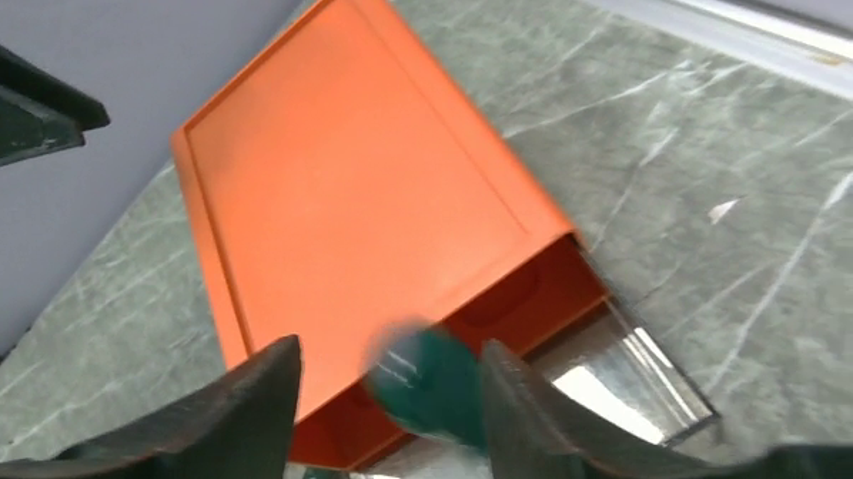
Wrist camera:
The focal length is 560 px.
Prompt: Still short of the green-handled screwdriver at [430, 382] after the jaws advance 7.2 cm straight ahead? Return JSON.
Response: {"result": false}

